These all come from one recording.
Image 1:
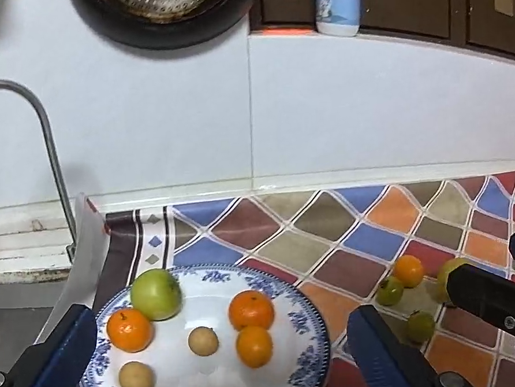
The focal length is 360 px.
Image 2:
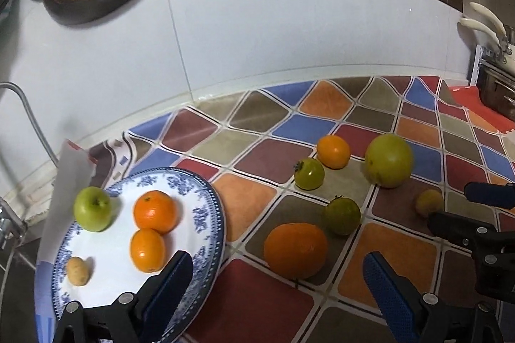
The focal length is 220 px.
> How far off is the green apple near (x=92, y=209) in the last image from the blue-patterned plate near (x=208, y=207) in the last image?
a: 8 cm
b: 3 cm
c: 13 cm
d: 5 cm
c
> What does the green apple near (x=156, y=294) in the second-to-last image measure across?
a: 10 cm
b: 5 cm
b
